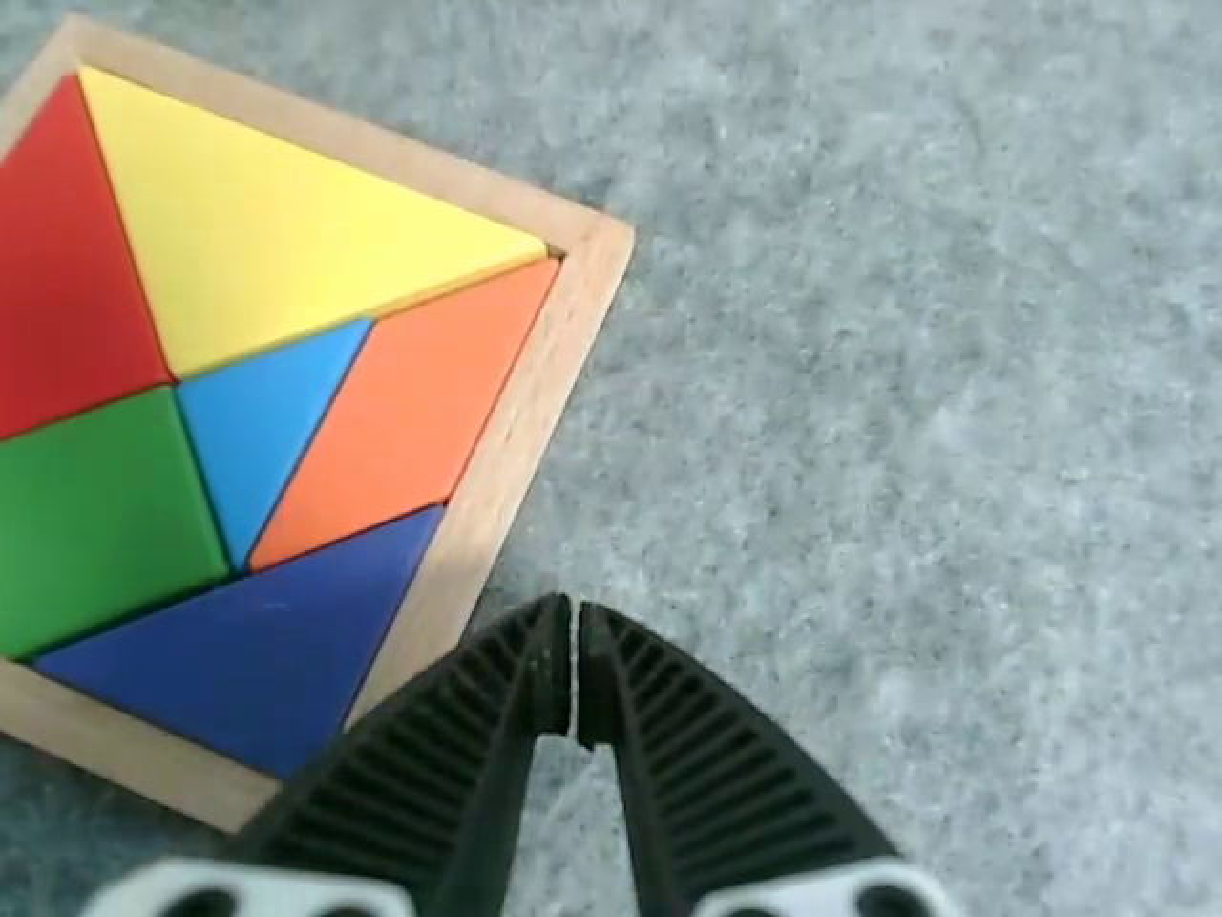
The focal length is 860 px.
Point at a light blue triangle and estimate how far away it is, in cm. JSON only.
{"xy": [252, 411], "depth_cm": 14.6}
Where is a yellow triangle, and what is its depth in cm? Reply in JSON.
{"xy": [264, 239], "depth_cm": 15.5}
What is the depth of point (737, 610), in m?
0.15
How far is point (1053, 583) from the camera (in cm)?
15.3
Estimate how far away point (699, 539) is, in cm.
15.3
